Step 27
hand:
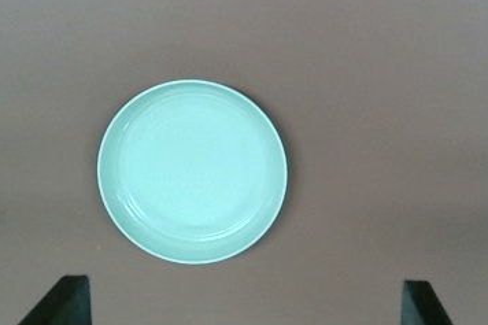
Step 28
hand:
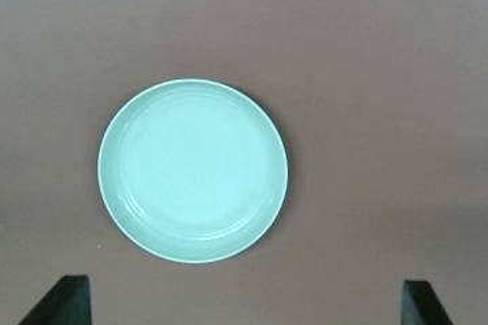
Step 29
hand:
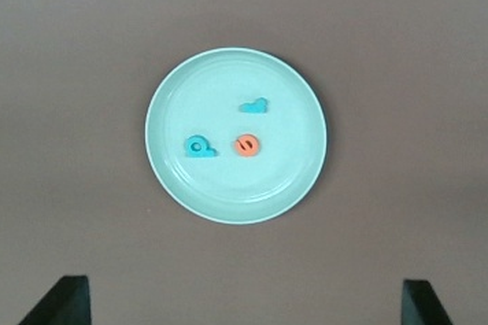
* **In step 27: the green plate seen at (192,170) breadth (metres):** 0.201
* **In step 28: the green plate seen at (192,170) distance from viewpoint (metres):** 0.573
